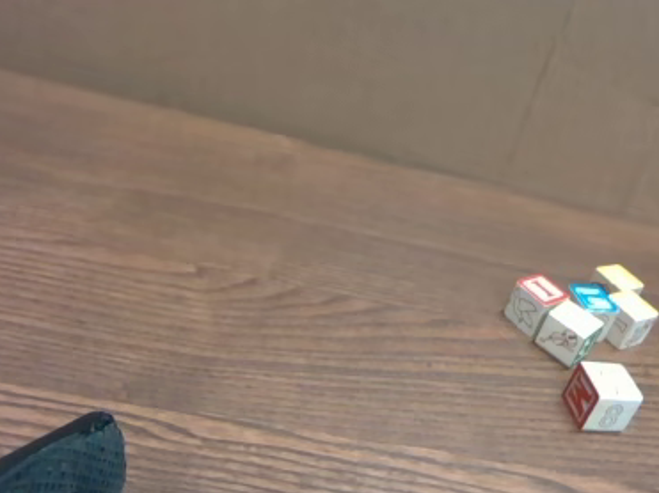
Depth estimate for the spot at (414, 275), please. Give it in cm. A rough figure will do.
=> 44 centimetres
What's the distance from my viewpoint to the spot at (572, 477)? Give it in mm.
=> 298 millimetres
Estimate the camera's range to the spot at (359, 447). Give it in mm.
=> 295 millimetres
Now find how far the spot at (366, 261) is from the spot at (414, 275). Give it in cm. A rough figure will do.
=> 4 centimetres
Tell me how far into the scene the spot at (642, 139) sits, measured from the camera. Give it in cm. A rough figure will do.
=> 57 centimetres
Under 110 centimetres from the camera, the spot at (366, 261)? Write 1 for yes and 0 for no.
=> 1
